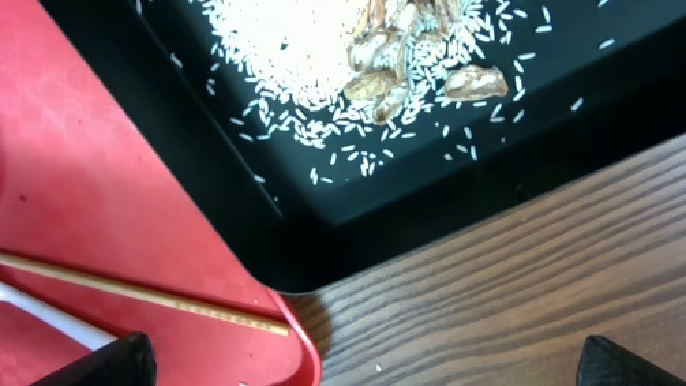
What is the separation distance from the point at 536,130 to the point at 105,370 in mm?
190

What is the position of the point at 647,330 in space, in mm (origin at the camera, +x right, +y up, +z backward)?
(174, -79, -241)

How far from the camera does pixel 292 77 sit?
208 mm

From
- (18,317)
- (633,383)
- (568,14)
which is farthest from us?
(18,317)

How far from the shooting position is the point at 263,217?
23.4cm

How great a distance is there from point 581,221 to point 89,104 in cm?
26.0

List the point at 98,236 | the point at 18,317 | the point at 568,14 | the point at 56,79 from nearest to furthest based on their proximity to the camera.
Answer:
the point at 568,14
the point at 56,79
the point at 98,236
the point at 18,317

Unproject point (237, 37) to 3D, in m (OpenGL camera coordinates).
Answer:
(-0.048, 0.071, -0.205)

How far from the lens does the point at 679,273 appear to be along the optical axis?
0.223 metres

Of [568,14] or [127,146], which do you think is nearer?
[568,14]

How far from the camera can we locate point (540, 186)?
0.181m

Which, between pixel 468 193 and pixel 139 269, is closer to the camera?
pixel 468 193

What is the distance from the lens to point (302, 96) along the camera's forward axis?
8.34 inches

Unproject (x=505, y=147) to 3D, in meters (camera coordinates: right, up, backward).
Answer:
(0.078, 0.021, -0.207)

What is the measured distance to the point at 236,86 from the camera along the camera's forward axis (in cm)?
21.6

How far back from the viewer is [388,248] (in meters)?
0.207

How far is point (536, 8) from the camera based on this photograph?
0.180 m

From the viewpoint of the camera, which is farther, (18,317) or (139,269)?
(18,317)

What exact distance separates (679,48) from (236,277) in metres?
0.249

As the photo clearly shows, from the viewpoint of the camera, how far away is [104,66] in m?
0.190

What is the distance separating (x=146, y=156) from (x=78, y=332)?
0.476 ft

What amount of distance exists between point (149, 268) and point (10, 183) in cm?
9.1

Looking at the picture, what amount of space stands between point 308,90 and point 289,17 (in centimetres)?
3.3
